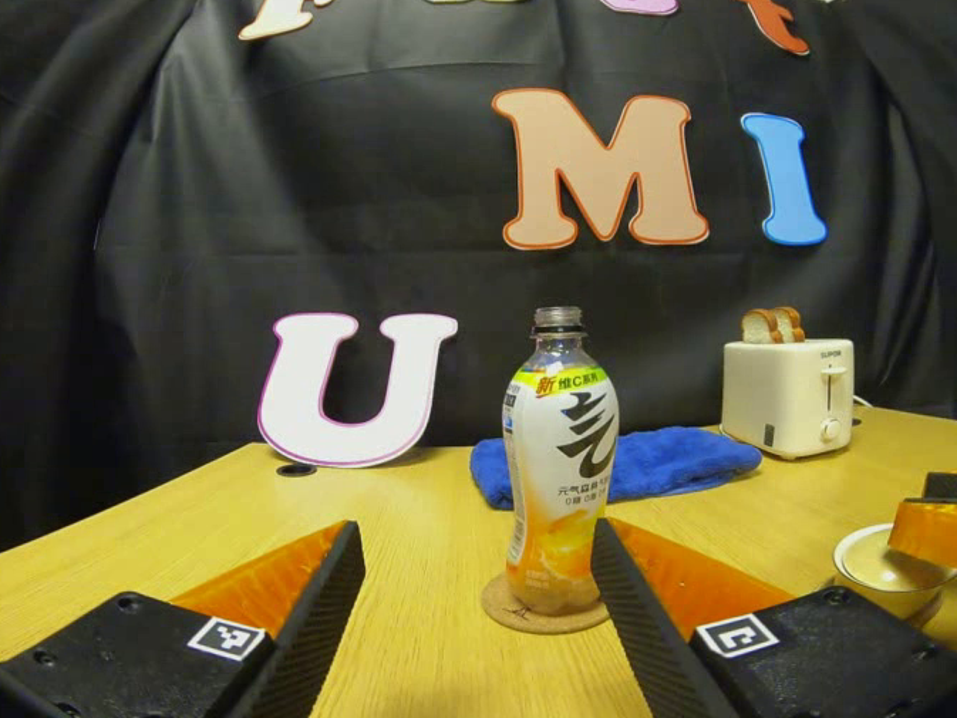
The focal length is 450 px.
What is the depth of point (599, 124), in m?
0.689
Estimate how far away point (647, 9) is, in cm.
71.8
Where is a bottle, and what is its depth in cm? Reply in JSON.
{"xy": [558, 395], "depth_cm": 21.3}
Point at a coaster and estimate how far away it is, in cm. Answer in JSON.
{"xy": [508, 609], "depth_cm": 22.5}
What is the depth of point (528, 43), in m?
0.687
